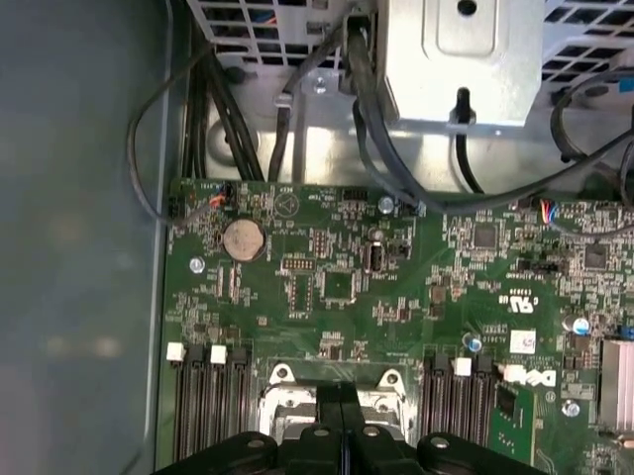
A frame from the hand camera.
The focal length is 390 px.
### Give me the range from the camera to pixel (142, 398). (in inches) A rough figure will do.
The camera is 7 in from pixel (142, 398).

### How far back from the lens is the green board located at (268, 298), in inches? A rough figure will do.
That's 8 in.

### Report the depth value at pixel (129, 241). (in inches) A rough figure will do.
I'd say 7 in.

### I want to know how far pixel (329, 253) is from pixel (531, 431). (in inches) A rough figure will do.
The distance is about 5 in.

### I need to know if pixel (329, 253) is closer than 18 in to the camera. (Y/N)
Y

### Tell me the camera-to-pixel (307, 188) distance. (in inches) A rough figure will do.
Looks like 8 in.

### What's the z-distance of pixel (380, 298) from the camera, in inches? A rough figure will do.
I'd say 8 in.

